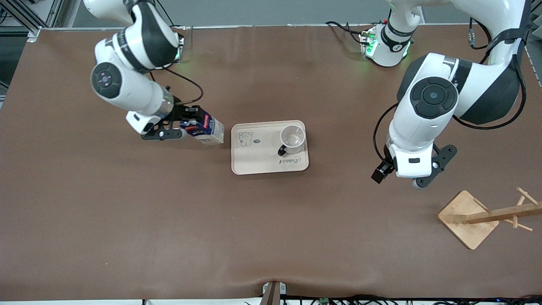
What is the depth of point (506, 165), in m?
1.093
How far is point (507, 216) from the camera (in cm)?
83.7
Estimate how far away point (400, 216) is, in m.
1.029
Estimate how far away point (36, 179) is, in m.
1.109
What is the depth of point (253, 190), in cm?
108.2
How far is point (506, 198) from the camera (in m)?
1.047
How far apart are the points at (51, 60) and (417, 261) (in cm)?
178.8
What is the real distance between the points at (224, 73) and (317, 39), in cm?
47.3
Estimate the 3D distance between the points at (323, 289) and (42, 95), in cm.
141.5
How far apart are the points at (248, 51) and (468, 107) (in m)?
1.002
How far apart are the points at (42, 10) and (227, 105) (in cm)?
230.0
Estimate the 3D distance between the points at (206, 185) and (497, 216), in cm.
99.2
